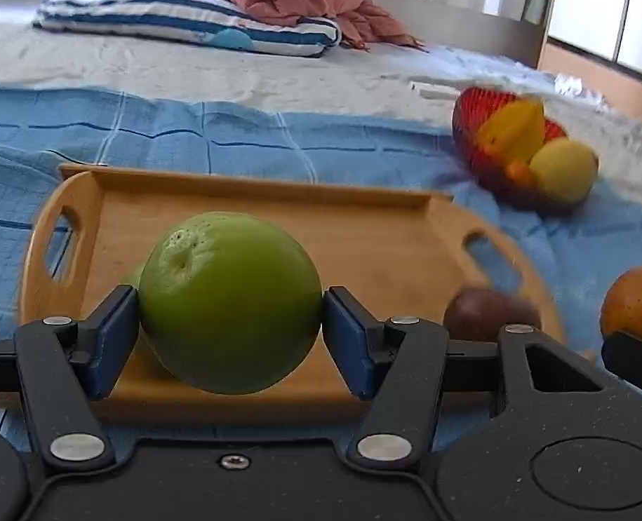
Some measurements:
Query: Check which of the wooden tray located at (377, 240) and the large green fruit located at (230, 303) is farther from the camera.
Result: The wooden tray
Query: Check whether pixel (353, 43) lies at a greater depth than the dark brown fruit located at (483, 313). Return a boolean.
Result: True
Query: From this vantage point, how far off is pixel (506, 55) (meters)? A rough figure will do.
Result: 1.80 m
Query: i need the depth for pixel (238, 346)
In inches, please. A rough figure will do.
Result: 5 in
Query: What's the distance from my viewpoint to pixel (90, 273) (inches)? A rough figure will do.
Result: 13 in
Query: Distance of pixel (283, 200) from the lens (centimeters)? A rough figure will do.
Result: 46 cm
